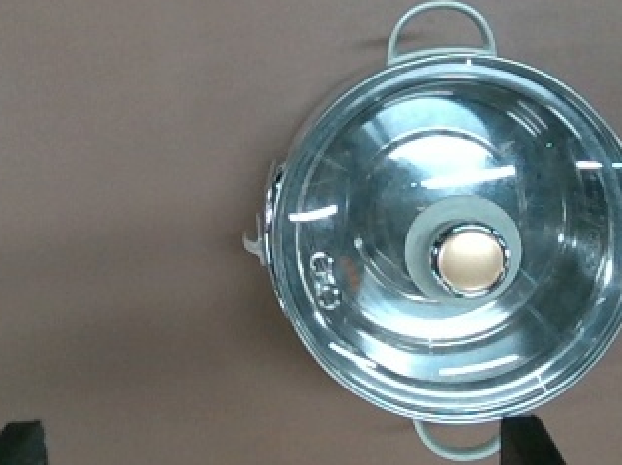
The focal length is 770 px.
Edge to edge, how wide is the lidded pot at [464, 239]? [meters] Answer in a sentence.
The span of the lidded pot at [464, 239] from edge to edge is 0.245 m.
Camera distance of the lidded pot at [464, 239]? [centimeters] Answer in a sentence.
The camera is separated from the lidded pot at [464, 239] by 44.7 cm.
